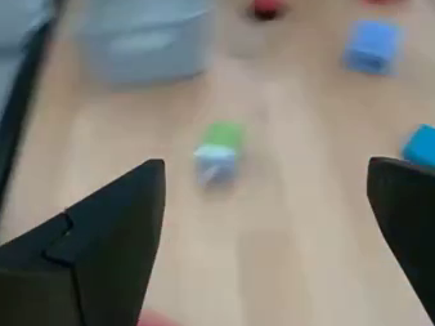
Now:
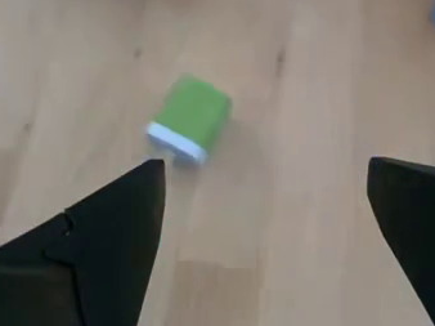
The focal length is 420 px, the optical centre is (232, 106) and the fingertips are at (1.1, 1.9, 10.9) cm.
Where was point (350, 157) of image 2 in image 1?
[327, 150]
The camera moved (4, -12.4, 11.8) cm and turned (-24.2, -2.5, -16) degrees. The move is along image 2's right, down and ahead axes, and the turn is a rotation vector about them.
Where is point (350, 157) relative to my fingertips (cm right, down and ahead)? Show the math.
In image 1: (327, 150)
Lens distortion: small
With the camera's turn undone = (327, 150) rotated by (24.2, 2.5, 16) degrees = (359, -1)
Disparity in y = -1 - 157 = -158 px
Pixels from centre = -1 - 106 = -107 px
Depth = (focal length * move down - pixels from centre * move ahead) / disparity = (420 * (-12.4) - (-107) * 11.8) / (-158) = (-5208 - (-1262.6)) / (-158) = -3945.4 / (-158) = 25.0 cm
Right of the camera = (x - centre x) * depth / focal length = (350 - 232) * 25.0 / 420 = 7.0 cm
Down from the camera = (y - centre y) * depth / focal length = (157 - 106) * 25.0 / 420 = 3.0 cm
From the fingertips = (right, down, depth) - fingertips = (7.0, 3.0, 25.0) - (1.1, 1.9, 10.9) = (5.9, 1.1, 14.1) cm
Is that point where the fingertips would close? no
